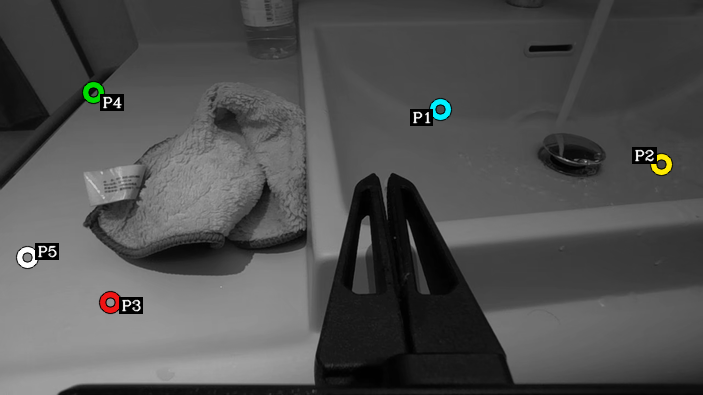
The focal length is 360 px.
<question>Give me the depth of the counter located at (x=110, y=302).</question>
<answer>19.7 centimetres</answer>
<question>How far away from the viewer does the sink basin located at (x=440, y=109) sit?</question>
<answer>44.4 centimetres</answer>
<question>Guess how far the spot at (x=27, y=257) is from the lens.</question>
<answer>22.0 centimetres</answer>
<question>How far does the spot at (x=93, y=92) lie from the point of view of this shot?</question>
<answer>40.2 centimetres</answer>
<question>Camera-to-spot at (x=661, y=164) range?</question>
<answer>39.2 centimetres</answer>
